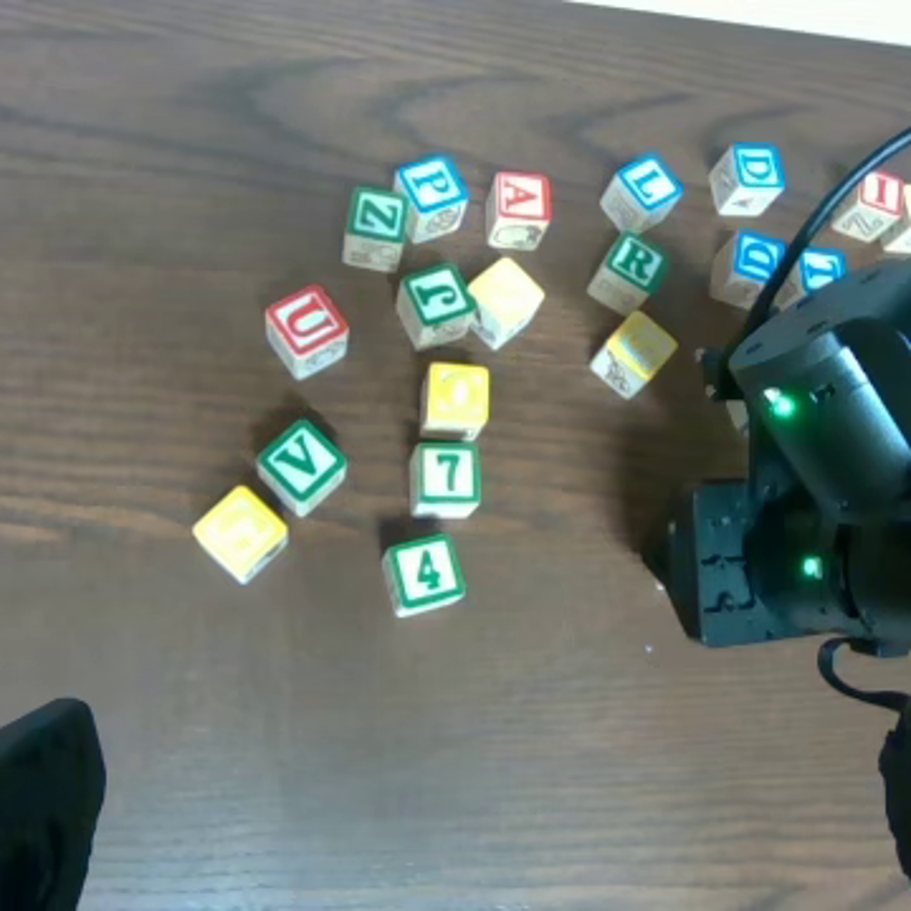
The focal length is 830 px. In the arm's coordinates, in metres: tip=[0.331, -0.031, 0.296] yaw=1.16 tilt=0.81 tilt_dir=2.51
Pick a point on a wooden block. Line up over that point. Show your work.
Wooden block: pixel (241, 532)
Spot straight below the gripper: (333, 737)
Offset right in the picture ≈ -0.047 m
Offset up in the picture ≈ 0.085 m
Picture right, in the arm's axes = (cos(yaw), sin(yaw)) = (cos(1.16), sin(1.16)) = (0.399, 0.917)
Picture up, in the arm's axes = (-sin(yaw), cos(yaw)) = (-0.917, 0.399)
Move = offset right * picture right + offset up * picture up = -0.047 * (0.399, 0.917) + 0.085 * (-0.917, 0.399) = (-0.097, -0.009) m
Goal = tip + move = (0.331, -0.031) + (-0.097, -0.009) = (0.234, -0.040) m
Distance to move = sqrt((-0.097)^2 + (-0.009)^2) = 0.097 m
Lined up before moving (within 0.02 m)? 0.097 >= 0.02, so no
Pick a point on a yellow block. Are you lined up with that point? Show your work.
Yellow block: pixel (456, 383)
Spot straight below the gripper: (333, 737)
Offset right in the picture ≈ 0.048 m
Offset up in the picture ≈ 0.165 m
Picture right, in the arm's axes = (cos(yaw), sin(yaw)) = (cos(1.16), sin(1.16)) = (0.399, 0.917)
Picture up, in the arm's axes = (-sin(yaw), cos(yaw)) = (-0.917, 0.399)
Move = offset right * picture right + offset up * picture up = 0.048 * (0.399, 0.917) + 0.165 * (-0.917, 0.399) = (-0.132, 0.110) m
Goal = tip + move = (0.331, -0.031) + (-0.132, 0.110) = (0.199, 0.079) m
Distance to move = sqrt((-0.132)^2 + 0.110^2) = 0.172 m
Lined up (within 0.02 m)? 0.172 >= 0.02, so no
